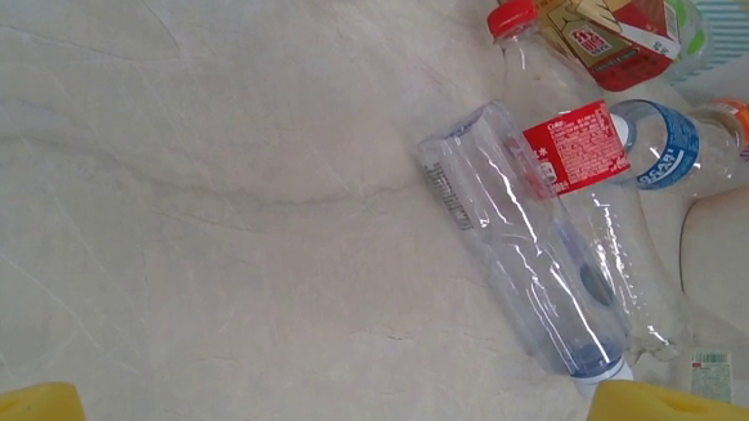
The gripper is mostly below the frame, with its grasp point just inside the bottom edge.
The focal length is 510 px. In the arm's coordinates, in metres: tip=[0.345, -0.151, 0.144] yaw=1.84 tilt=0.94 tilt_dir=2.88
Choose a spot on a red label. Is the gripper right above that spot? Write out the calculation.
Red label: pixel (577, 146)
Where the gripper would land: (146, 397)
Gap right in the image ≈ 0.218 m
Gap up in the image ≈ 0.137 m
Image right, in the arm's axes = (cos(yaw), sin(yaw)) = (cos(1.84), sin(1.84)) = (-0.266, 0.964)
Image up, in the arm's axes = (-sin(yaw), cos(yaw)) = (-0.964, -0.266)
Move = gap right · image right + gap up · image up = 0.218 · (-0.266, 0.964) + 0.137 · (-0.964, -0.266) = (-0.190, 0.174) m
Target = tip + move = (0.345, -0.151) + (-0.190, 0.174) = (0.155, 0.023) m
Length of the move = √((-0.190)² + 0.174²) = 0.258 m
Lined up (within 0.02 m)? 0.258 ≥ 0.02, so no
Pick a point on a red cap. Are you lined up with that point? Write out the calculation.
Red cap: pixel (516, 13)
Where the gripper would land: (146, 397)
Gap right in the image ≈ 0.190 m
Gap up in the image ≈ 0.226 m
Image right, in the arm's axes = (cos(yaw), sin(yaw)) = (cos(1.84), sin(1.84)) = (-0.266, 0.964)
Image up, in the arm's axes = (-sin(yaw), cos(yaw)) = (-0.964, -0.266)
Move = gap right · image right + gap up · image up = 0.190 · (-0.266, 0.964) + 0.226 · (-0.964, -0.266) = (-0.268, 0.123) m
Target = tip + move = (0.345, -0.151) + (-0.268, 0.123) = (0.077, -0.028) m
Length of the move = √((-0.268)² + 0.123²) = 0.295 m
Lined up (within 0.02 m)? 0.295 ≥ 0.02, so no
